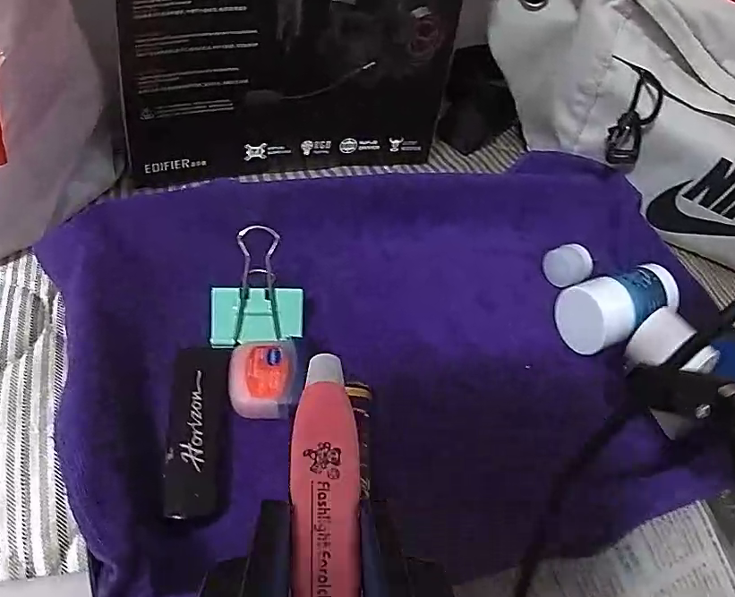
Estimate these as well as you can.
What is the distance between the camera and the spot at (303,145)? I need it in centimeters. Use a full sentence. The camera is separated from the spot at (303,145) by 35 centimeters.
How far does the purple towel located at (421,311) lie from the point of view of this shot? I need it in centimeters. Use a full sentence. The distance from the camera to the purple towel located at (421,311) is 28 centimeters.
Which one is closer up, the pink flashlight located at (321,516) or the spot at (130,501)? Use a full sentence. Of the two, the pink flashlight located at (321,516) and the spot at (130,501), the one nearest the camera is the pink flashlight located at (321,516).
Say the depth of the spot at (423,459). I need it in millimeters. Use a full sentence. The spot at (423,459) appears at a camera distance of 217 millimeters.
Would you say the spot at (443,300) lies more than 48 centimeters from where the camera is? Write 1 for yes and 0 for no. 0
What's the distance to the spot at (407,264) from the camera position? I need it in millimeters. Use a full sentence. The distance between the lens and the spot at (407,264) is 302 millimeters.
